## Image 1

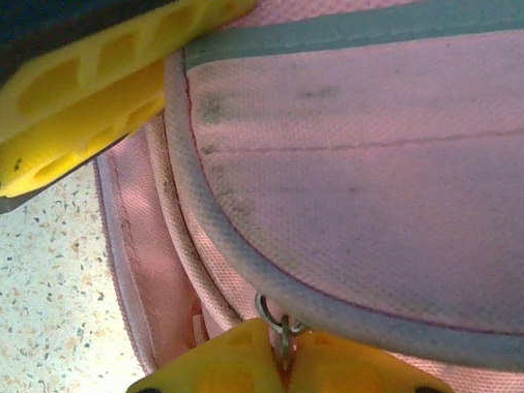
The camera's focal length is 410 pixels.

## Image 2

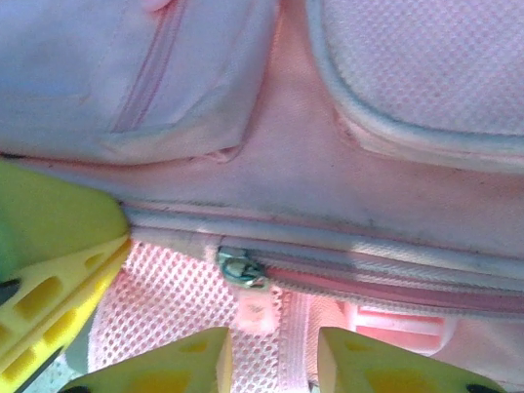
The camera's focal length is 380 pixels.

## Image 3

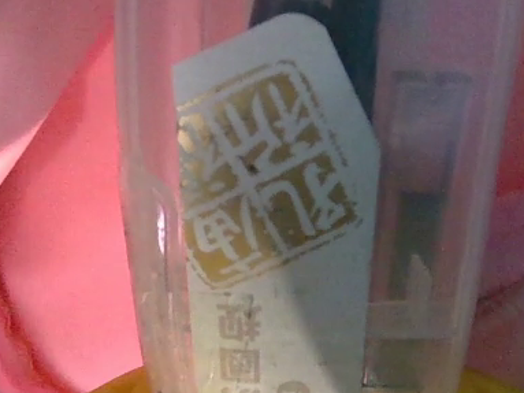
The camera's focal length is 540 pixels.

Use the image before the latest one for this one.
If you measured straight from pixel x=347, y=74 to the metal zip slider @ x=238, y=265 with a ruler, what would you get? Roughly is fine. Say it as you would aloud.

five centimetres

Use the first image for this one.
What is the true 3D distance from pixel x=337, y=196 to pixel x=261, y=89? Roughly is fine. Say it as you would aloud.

two centimetres

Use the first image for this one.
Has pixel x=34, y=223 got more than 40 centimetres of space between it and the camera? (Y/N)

N

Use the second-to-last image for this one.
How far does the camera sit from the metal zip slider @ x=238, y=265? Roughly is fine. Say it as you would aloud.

ten centimetres

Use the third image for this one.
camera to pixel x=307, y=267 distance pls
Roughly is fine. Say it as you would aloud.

seven centimetres

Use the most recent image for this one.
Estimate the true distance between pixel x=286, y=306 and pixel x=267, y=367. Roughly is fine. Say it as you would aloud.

one centimetre

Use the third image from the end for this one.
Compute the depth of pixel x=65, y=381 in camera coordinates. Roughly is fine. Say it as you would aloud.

eighteen centimetres

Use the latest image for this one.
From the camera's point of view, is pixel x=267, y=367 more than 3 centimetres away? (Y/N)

Y

